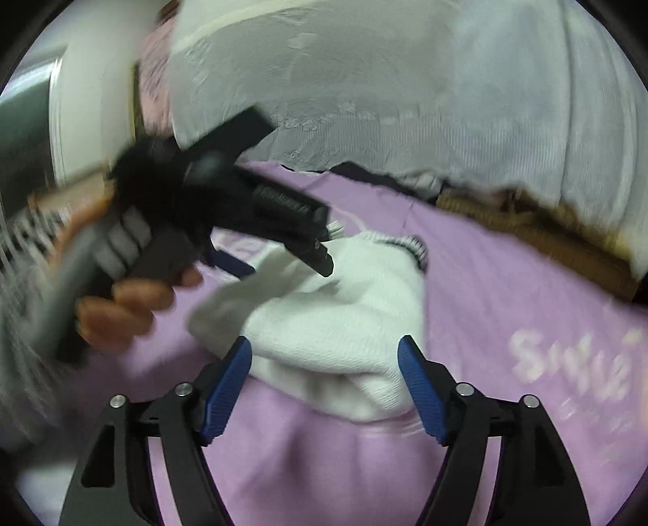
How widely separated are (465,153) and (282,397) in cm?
57.4

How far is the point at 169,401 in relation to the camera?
6.3 cm

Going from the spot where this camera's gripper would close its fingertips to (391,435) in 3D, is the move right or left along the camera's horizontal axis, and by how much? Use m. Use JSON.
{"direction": "right", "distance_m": 0.044}

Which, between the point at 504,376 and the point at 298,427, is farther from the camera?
the point at 504,376

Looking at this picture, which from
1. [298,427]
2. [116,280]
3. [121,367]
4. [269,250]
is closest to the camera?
[116,280]

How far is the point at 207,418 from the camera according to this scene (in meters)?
0.062

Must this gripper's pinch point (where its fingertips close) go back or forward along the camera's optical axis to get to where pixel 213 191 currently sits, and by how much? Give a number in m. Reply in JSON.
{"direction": "back", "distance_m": 0.021}

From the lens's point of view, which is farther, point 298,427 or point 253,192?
point 298,427

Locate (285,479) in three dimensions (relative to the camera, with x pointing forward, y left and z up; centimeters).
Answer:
(11.8, 2.6, -13.0)

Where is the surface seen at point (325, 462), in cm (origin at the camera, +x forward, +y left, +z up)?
(12.9, 0.0, -12.2)

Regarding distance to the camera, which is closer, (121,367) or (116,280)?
(116,280)

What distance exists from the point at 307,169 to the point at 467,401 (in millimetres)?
741

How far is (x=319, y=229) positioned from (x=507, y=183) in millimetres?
526

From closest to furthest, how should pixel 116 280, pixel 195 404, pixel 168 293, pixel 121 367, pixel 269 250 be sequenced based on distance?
pixel 195 404
pixel 116 280
pixel 168 293
pixel 121 367
pixel 269 250

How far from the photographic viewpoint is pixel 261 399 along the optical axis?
0.169 meters

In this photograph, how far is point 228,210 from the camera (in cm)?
12.2

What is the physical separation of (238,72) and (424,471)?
1.001 meters

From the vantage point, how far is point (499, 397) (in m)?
0.159

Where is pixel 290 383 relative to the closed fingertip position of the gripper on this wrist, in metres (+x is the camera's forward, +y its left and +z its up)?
(0.043, 0.028, -0.044)

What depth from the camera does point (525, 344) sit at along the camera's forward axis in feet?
0.648

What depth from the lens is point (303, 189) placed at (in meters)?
0.508

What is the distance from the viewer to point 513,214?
0.456 metres

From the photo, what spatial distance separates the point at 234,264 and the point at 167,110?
4.589 feet

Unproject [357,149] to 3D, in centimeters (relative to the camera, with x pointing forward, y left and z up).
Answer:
(60.4, -8.4, 33.8)

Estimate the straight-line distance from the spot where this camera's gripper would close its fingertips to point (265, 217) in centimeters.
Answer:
7.7

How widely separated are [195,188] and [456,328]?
0.255 metres

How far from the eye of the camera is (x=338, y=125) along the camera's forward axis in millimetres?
586
